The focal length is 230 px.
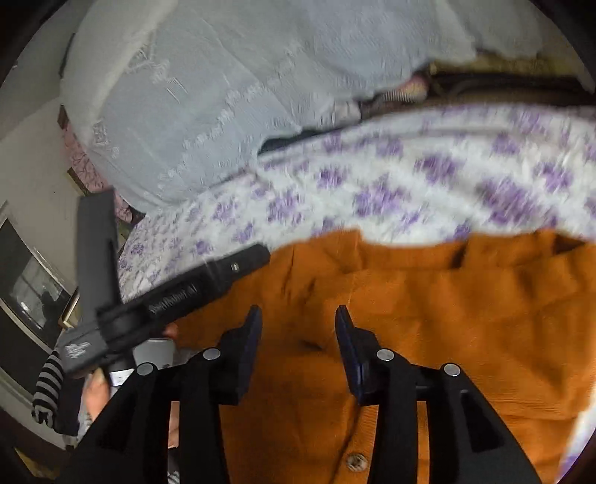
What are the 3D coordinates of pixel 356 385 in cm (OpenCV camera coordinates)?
(2.0, 4.7, 7.1)

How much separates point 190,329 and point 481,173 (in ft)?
1.321

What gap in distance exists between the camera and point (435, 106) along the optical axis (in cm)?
32.8

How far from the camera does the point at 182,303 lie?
0.110 meters

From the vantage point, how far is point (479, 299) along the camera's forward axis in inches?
4.88

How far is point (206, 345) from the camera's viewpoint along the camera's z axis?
24.3 centimetres

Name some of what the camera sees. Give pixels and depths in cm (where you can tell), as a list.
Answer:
- button [356,462]
- striped sleeve [47,391]
- cardigan [428,317]: 13.9 cm

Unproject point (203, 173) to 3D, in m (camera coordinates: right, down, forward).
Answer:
(-0.325, -0.270, 0.694)

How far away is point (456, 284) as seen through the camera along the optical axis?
14.0 cm

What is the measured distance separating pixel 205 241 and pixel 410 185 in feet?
1.201

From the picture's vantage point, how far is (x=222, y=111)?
51.6 cm

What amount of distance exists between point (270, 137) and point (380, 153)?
378 mm

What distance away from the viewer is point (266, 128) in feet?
1.758

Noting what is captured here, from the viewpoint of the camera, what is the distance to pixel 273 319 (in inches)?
8.41

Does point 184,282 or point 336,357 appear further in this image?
point 336,357

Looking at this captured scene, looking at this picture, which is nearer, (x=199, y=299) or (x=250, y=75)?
(x=199, y=299)

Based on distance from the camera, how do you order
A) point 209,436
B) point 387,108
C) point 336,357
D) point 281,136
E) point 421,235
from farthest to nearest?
point 281,136 → point 387,108 → point 421,235 → point 336,357 → point 209,436

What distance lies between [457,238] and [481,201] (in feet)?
0.177
